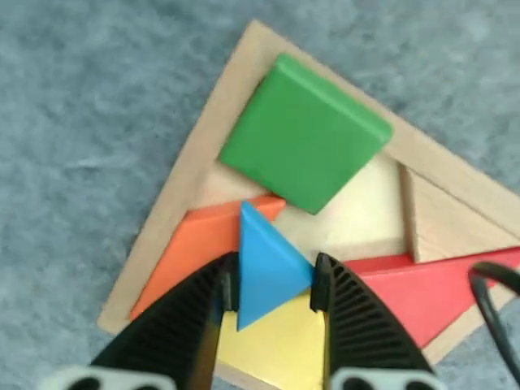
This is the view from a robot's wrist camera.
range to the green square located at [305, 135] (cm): 9.4
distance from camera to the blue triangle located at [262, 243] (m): 0.110
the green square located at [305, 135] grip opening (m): 0.034
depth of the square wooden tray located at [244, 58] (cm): 9.2
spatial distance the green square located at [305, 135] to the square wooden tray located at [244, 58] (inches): 1.0
